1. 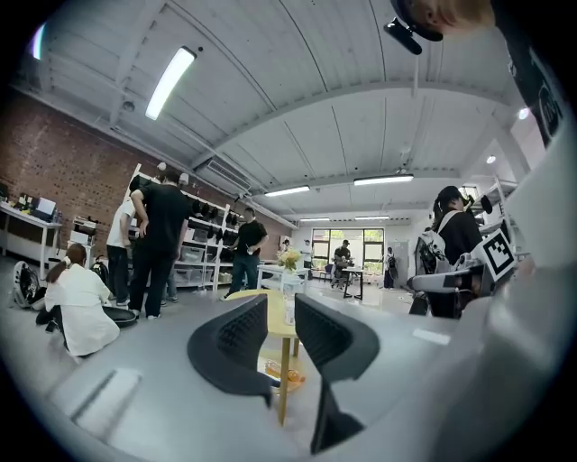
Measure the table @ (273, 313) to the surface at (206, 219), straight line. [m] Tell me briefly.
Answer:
Roughly 2.8 m in a straight line.
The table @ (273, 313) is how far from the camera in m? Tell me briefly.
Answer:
Estimated at 0.5 m.
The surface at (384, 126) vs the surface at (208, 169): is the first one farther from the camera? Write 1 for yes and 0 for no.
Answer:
0
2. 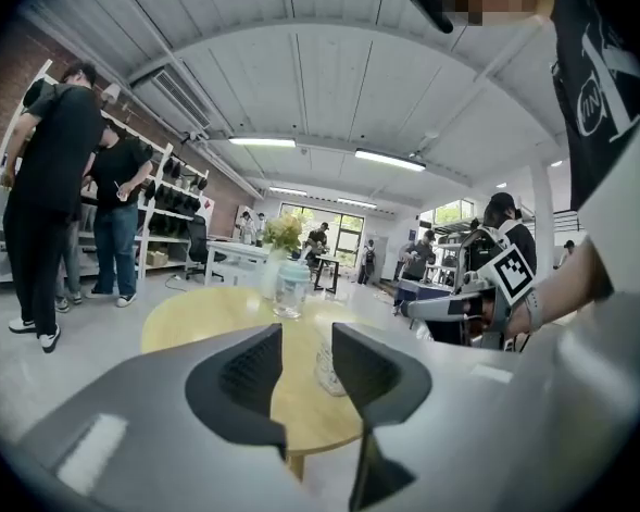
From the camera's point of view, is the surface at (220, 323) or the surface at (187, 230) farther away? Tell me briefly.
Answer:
The surface at (187, 230), it's more distant.
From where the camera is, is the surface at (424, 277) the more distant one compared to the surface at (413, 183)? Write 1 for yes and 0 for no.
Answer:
0
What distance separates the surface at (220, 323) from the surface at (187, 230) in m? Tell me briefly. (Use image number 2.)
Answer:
Straight line: 2.9 m.
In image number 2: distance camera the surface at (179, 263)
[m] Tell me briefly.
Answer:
It's about 2.4 m away.
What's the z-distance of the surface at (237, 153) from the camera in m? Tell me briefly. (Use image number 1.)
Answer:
Roughly 2.6 m from the viewpoint.
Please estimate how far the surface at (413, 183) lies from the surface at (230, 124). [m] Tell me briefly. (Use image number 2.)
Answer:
I'd say 4.2 m.
